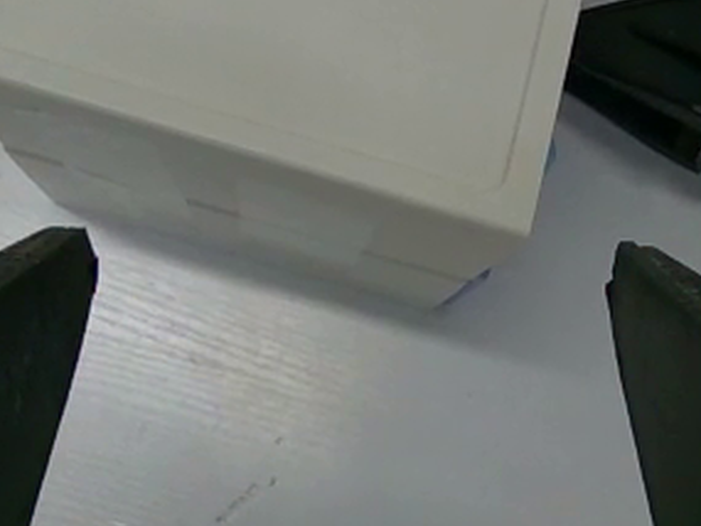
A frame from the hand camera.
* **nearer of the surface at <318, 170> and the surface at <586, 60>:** The surface at <318, 170>.
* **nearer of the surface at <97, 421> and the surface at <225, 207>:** The surface at <225, 207>.
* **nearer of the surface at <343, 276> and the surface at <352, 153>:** The surface at <352, 153>.
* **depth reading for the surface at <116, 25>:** 26 cm.
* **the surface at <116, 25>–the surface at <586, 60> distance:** 20 cm.
